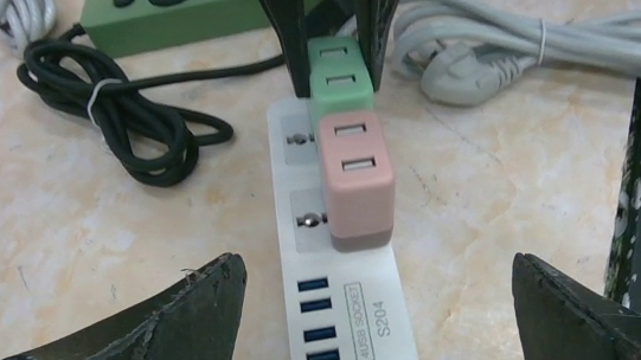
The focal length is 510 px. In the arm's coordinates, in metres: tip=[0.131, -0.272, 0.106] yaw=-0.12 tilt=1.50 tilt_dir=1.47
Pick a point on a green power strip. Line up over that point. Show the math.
Green power strip: at (147, 14)
Going straight down, the gripper lands at: (400, 342)
Gap right in the image ≈ -0.166 m
Gap up in the image ≈ 0.232 m
Image right, in the arm's axes = (cos(yaw), sin(yaw)) = (cos(-0.12), sin(-0.12)) = (0.993, -0.120)
Image up, in the arm's axes = (-sin(yaw), cos(yaw)) = (0.120, 0.993)
Move = gap right * image right + gap up * image up = -0.166 * (0.993, -0.120) + 0.232 * (0.120, 0.993) = (-0.137, 0.250) m
New position = tip + move = (0.131, -0.272) + (-0.137, 0.250) = (-0.006, -0.022) m
Distance to move = sqrt((-0.137)^2 + 0.250^2) = 0.285 m
Lined up already (within 0.02 m)? 0.285 >= 0.02, so no
